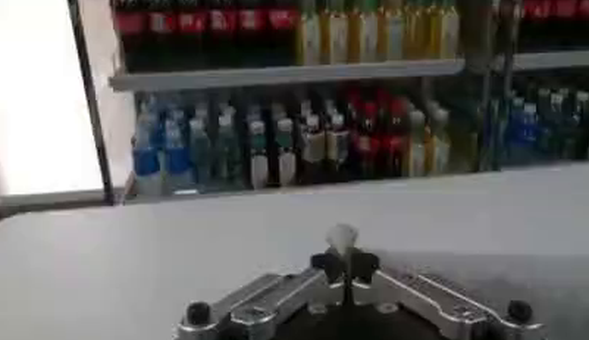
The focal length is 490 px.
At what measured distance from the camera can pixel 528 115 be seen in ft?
4.341

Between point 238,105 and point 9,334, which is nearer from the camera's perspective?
point 9,334

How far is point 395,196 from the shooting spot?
1.555ft

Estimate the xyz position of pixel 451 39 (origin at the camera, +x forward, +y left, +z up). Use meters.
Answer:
(1.220, -0.407, 0.339)

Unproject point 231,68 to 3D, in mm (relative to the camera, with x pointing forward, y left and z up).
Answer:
(1175, 153, 248)

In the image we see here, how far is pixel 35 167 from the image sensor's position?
6.252ft

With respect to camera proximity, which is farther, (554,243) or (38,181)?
(38,181)

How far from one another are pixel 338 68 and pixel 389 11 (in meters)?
0.194

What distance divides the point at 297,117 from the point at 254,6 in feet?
1.093

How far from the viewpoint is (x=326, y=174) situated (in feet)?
4.367

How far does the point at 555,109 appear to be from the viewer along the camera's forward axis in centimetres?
131.9

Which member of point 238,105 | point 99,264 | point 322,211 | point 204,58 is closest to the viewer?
point 99,264

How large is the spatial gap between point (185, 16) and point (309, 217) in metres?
0.833

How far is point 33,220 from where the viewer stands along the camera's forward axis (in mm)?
458

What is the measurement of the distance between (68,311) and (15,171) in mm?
1801

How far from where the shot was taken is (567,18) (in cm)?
124.8

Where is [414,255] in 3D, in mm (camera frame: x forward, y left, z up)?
(389, -97, -68)

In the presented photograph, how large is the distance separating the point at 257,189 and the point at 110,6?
22.55 inches

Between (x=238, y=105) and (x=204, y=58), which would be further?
(x=238, y=105)

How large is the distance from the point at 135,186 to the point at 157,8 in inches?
18.46

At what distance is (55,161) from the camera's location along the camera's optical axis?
1904 mm

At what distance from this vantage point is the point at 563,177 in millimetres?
498

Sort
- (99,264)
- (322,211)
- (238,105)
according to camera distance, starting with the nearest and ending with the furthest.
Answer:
(99,264) < (322,211) < (238,105)
